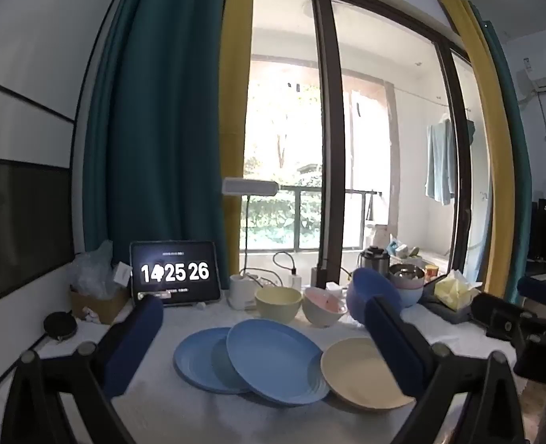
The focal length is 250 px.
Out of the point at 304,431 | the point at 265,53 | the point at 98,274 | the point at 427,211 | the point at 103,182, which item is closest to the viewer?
the point at 304,431

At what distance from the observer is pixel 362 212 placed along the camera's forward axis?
2.564 meters

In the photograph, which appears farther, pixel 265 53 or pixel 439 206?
pixel 439 206

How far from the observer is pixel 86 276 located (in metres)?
0.416

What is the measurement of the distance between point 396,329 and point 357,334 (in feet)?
1.607

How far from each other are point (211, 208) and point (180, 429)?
548mm

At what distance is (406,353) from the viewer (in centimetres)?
7.0

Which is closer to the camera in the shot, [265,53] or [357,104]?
[265,53]

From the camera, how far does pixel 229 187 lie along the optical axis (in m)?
0.617

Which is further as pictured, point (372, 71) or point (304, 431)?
point (372, 71)

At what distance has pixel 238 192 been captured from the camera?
629mm

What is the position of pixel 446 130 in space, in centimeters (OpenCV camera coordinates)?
(147.7, -77.9, 157.2)

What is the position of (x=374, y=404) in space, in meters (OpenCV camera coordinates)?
(0.156, 0.268, 0.264)

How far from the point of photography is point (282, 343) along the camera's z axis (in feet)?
1.346

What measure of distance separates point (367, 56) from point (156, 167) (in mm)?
2761

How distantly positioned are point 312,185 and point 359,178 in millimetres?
561

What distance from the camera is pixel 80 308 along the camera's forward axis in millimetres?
409

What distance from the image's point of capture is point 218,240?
692mm

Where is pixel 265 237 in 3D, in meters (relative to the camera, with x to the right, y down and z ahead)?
(-0.072, 0.144, 2.339)

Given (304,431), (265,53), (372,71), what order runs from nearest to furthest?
(304,431) < (265,53) < (372,71)

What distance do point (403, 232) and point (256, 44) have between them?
2.522m

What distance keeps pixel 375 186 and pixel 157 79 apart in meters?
2.405

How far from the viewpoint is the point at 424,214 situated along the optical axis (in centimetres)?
249.2
